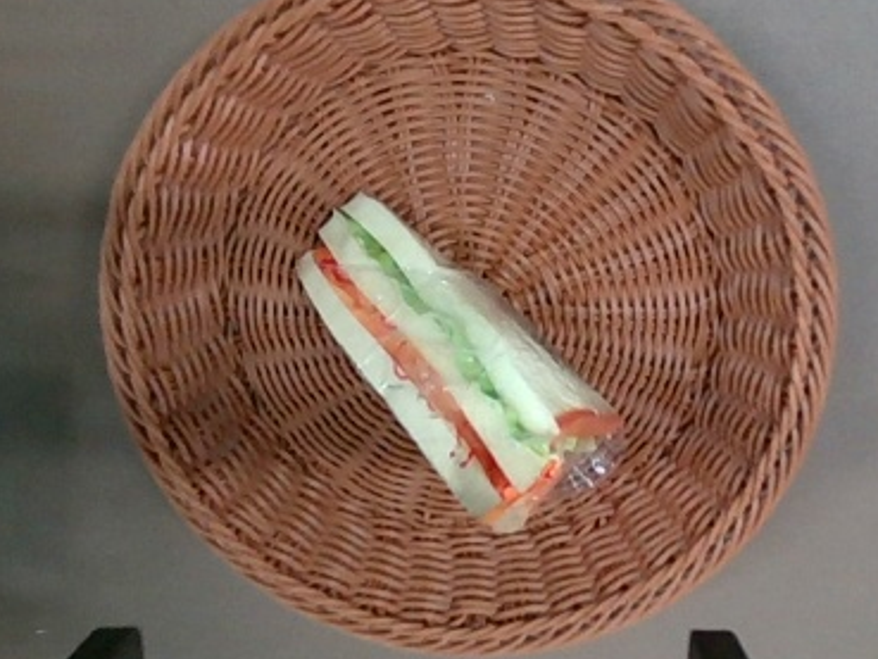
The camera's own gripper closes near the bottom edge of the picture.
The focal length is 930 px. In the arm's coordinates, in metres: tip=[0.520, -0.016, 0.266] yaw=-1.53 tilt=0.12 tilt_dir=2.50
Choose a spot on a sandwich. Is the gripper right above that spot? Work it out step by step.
Sandwich: pixel (455, 362)
Spot straight below the gripper: (489, 381)
Offset right in the picture: about -0.013 m
Offset up in the picture: about 0.005 m
Picture right, in the arm's axes = (cos(yaw), sin(yaw)) = (cos(-1.53), sin(-1.53)) = (0.041, -0.999)
Picture up, in the arm's axes = (-sin(yaw), cos(yaw)) = (0.999, 0.041)
Move = offset right * picture right + offset up * picture up = -0.013 * (0.041, -0.999) + 0.005 * (0.999, 0.041) = (0.004, 0.013) m
Goal = tip + move = (0.520, -0.016) + (0.004, 0.013) = (0.524, -0.003) m
Length of the move = sqrt(0.004^2 + 0.013^2) = 0.014 m
Lined up (within 0.02 m)? 0.014 < 0.02, so yes
